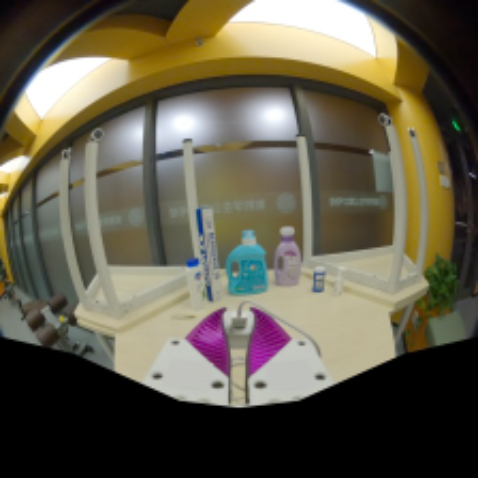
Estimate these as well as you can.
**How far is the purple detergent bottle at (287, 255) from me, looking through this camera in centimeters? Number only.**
81.2

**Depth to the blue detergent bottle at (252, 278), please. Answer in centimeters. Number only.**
79.0

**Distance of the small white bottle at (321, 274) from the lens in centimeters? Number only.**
72.7

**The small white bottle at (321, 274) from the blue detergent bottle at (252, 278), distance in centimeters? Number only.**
29.5

